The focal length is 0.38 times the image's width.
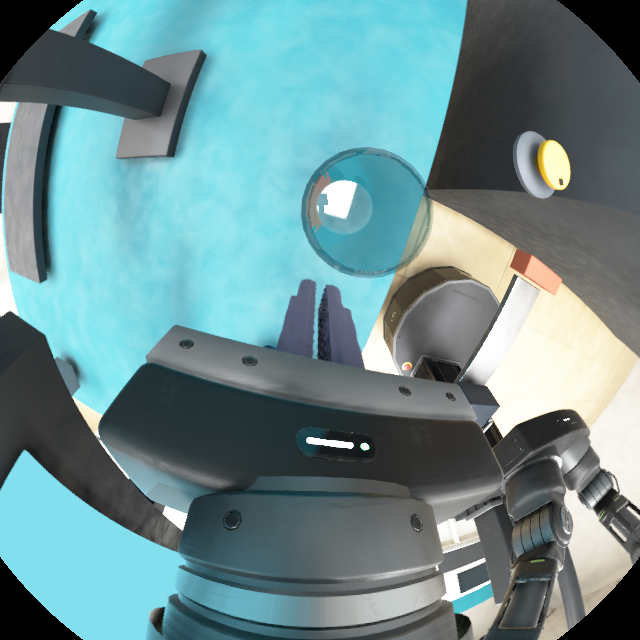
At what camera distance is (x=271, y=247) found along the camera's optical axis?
28.3cm

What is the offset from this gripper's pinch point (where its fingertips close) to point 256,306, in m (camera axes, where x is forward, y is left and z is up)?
(0.137, 0.085, 0.000)

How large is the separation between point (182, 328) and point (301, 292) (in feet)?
0.299

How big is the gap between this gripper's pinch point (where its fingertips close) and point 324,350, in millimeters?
74

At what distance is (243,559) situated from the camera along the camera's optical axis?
2.1 cm

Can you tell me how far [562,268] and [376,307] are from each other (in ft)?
3.687

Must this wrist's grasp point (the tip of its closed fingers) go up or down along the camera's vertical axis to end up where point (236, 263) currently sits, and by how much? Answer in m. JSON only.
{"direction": "up", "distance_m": 0.055}

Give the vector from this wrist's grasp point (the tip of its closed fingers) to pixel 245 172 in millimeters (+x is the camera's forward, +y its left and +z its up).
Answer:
(53, 86, 157)

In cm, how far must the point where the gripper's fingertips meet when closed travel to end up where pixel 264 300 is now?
15.1

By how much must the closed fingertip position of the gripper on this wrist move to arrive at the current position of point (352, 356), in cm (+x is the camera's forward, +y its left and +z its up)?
(-8.2, -1.6, -3.4)

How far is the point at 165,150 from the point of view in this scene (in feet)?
0.652

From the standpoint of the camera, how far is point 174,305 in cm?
32.1

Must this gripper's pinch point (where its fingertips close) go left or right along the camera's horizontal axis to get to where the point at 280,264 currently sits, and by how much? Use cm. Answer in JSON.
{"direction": "left", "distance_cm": 4.8}

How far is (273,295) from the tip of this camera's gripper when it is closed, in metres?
0.143

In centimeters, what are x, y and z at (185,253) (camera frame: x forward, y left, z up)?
(28.4, 18.4, 9.1)

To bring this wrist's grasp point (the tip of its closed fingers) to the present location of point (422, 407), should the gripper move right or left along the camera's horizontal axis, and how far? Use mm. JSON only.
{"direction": "right", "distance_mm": 35}

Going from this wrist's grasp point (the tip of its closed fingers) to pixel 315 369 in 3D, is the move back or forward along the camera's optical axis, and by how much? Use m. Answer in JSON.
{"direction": "back", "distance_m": 0.112}

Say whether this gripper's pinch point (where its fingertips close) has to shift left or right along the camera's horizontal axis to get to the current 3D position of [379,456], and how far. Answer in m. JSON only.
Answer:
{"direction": "right", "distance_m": 0.016}

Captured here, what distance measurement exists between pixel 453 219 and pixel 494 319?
892 mm

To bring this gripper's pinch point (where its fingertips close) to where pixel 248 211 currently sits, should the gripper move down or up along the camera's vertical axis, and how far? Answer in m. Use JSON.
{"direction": "up", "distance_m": 0.113}
